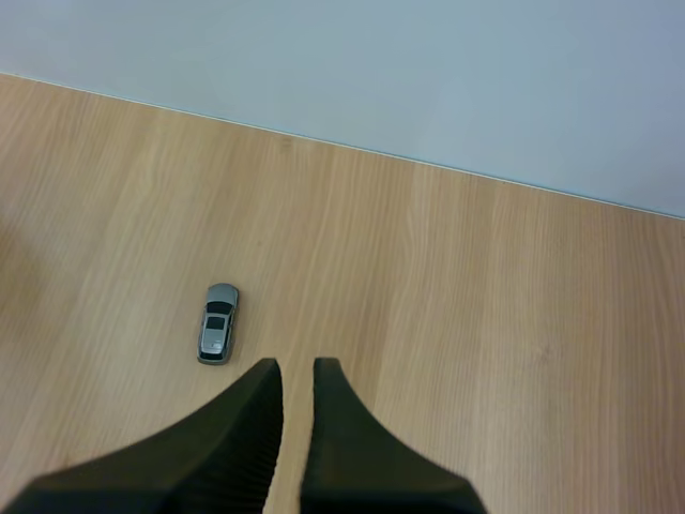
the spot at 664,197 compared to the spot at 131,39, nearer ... The spot at 131,39.
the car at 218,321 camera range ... 0.337 m.
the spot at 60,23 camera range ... 0.334 m.
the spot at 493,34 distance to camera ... 0.266 m.
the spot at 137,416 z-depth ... 0.330 m.
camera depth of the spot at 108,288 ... 0.360 m.
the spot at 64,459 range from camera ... 0.316 m.
